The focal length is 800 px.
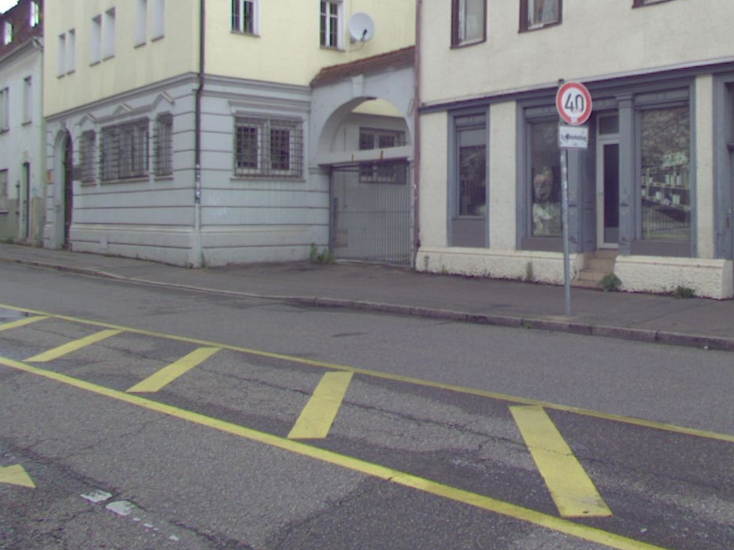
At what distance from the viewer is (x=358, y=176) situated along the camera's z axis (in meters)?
22.2

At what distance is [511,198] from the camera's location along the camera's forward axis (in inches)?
604

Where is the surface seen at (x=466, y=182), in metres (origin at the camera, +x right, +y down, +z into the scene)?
(2.11, -1.88, 16.60)

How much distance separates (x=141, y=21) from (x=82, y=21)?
4.37m

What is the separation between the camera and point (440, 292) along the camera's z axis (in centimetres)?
1411

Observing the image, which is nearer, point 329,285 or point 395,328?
point 395,328

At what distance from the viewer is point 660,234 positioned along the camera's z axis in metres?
13.0

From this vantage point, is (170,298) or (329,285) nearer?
(170,298)

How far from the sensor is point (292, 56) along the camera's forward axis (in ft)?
67.4

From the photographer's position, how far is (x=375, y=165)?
64.6 ft

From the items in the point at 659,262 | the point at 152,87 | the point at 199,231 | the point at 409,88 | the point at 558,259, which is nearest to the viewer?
the point at 659,262

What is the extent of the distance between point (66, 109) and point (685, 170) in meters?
20.6

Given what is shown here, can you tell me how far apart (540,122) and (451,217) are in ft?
9.67

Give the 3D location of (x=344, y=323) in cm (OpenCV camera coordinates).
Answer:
(-29, 63, 1108)

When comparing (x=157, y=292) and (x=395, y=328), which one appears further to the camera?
(x=157, y=292)

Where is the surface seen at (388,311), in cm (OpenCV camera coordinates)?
(35, 54, 1241)

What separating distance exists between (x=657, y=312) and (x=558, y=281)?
11.4 feet

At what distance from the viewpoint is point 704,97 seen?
39.0 feet

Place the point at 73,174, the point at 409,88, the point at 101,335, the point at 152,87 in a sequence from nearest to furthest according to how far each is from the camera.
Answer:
the point at 101,335 < the point at 409,88 < the point at 152,87 < the point at 73,174

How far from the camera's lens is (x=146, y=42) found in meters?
21.0

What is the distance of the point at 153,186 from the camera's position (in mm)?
21225

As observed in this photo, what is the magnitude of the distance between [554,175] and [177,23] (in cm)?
1036

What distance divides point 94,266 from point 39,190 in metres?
9.78
